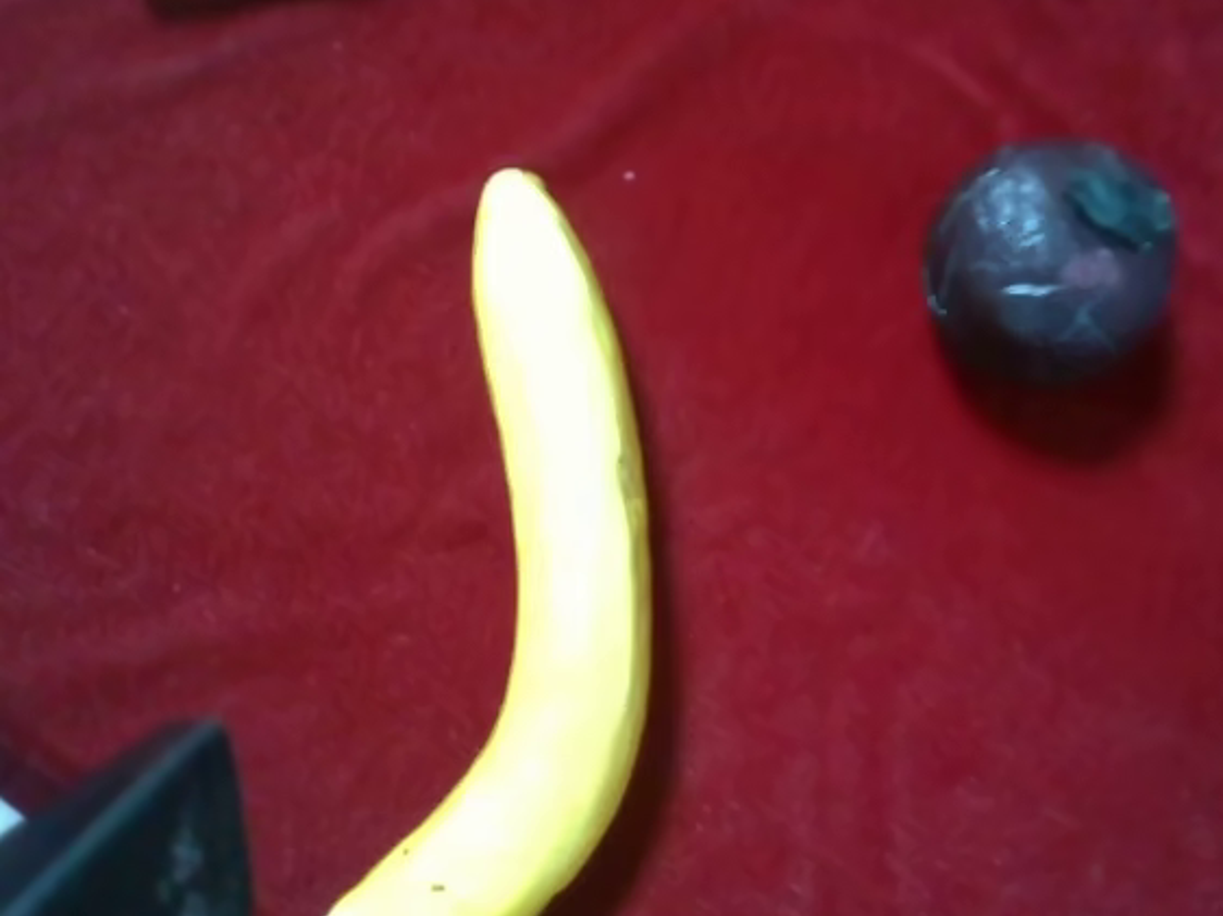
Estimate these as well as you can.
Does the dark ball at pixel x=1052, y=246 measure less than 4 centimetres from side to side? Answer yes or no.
No
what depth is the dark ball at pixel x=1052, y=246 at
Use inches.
11.6 inches
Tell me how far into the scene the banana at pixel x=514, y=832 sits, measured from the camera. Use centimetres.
28.9 centimetres
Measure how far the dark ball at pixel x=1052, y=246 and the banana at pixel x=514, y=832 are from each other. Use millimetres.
177 millimetres
